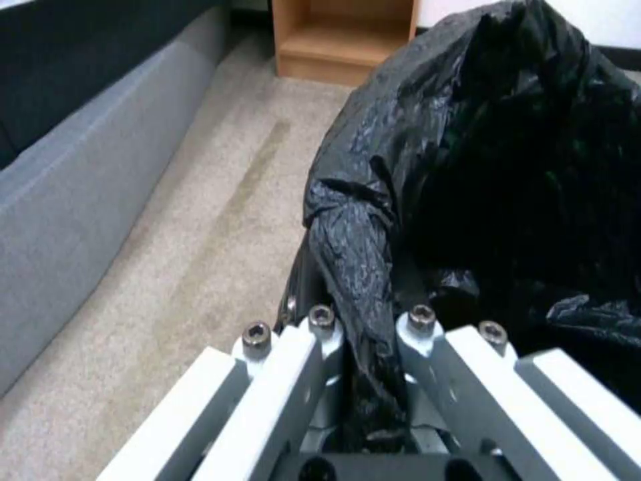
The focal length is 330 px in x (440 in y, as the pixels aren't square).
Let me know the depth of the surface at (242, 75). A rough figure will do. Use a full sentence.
The depth at the surface at (242, 75) is 1002 millimetres.
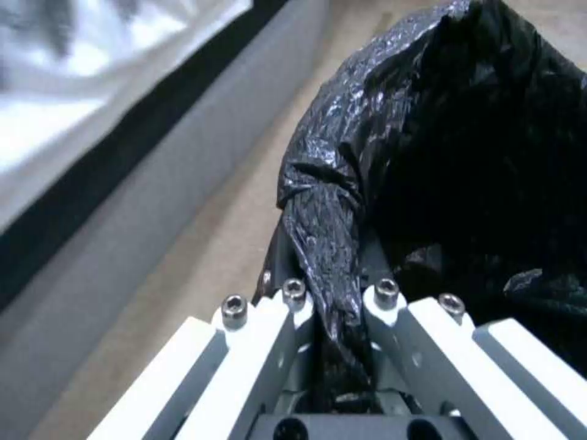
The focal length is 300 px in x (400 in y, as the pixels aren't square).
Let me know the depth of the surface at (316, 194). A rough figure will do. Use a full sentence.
The depth at the surface at (316, 194) is 119 millimetres.
